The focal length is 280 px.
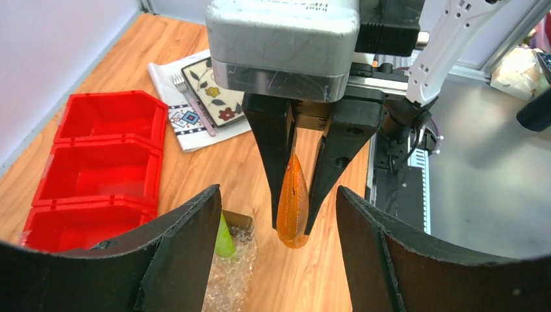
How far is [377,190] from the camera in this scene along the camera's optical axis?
57.4 cm

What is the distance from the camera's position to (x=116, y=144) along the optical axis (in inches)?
20.15

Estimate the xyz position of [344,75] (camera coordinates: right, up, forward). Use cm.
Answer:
(1.7, 2.3, 7.7)

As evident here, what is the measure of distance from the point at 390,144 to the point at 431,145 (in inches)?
3.89

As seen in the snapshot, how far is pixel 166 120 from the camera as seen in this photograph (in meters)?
0.630

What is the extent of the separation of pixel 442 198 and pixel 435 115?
0.736ft

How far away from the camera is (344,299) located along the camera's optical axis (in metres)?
0.469

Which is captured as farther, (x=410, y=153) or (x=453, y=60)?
(x=410, y=153)

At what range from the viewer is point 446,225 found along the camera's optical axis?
0.543 meters

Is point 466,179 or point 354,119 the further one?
point 466,179

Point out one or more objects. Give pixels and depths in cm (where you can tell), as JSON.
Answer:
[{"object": "clear tray", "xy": [227, 283]}, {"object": "orange toothpaste tube", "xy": [292, 194], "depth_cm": 14.6}, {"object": "wooden table", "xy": [215, 169], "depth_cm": 58.0}, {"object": "patterned cloth", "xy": [186, 126], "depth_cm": 61.5}]

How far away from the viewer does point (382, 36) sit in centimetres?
7.4

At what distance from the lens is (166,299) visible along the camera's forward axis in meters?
0.077

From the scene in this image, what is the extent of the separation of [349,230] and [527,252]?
613mm

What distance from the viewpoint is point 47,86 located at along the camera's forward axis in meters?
0.627

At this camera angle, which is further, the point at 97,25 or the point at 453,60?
the point at 97,25

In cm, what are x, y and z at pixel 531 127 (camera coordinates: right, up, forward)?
(60.4, 7.6, 66.8)

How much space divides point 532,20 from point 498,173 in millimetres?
369
